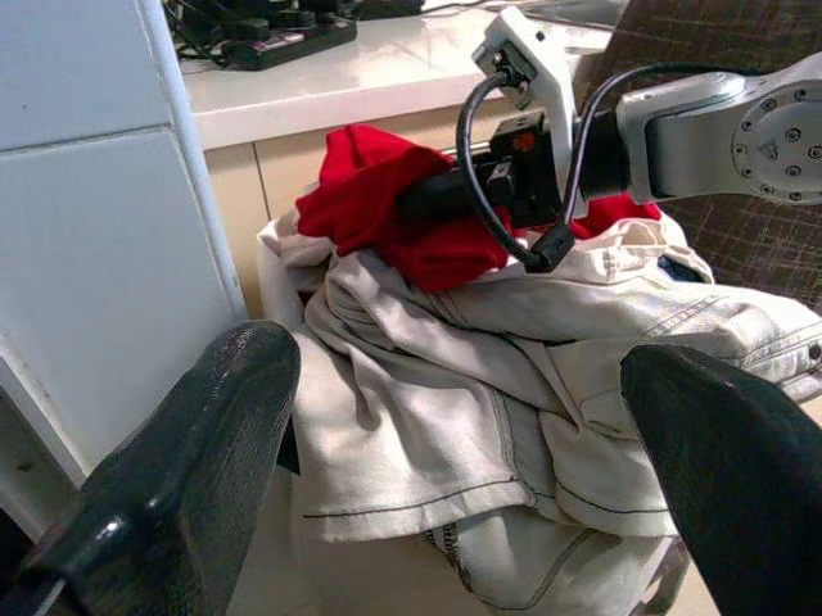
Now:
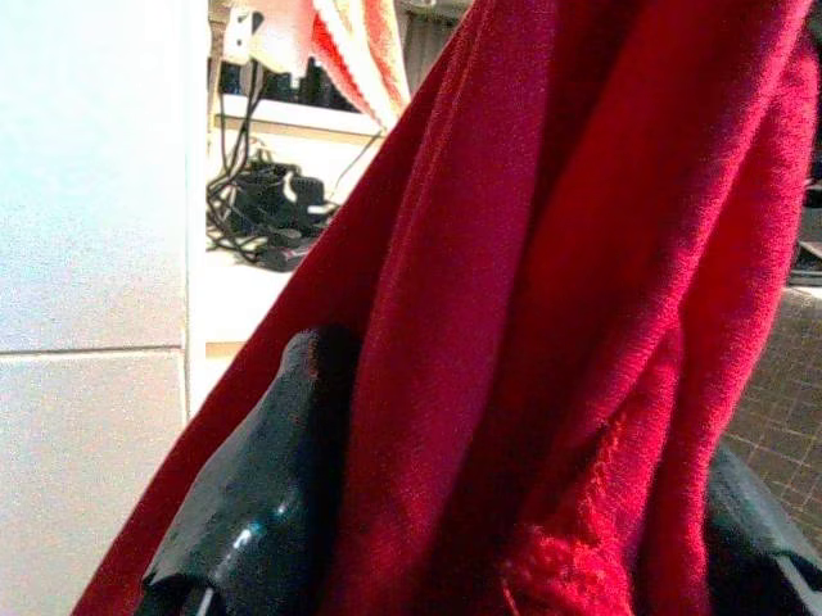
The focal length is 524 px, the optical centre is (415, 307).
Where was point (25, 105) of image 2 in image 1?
out of view
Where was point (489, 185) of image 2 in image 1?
out of view
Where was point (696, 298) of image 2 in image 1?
out of view
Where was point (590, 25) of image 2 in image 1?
out of view
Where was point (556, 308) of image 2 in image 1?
out of view
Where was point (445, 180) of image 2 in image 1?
out of view
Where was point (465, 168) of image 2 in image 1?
out of view
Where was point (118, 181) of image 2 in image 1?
out of view
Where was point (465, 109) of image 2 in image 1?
out of view
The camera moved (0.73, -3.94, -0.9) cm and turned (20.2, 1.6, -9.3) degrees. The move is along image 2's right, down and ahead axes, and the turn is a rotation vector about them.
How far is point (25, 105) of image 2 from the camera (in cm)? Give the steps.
Same point in image 1: out of view, so can't triangulate
Depth by eye: about 23.1 cm
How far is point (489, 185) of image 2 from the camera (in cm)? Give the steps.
Same point in image 1: out of view, so can't triangulate
Depth by eye: about 6.4 cm
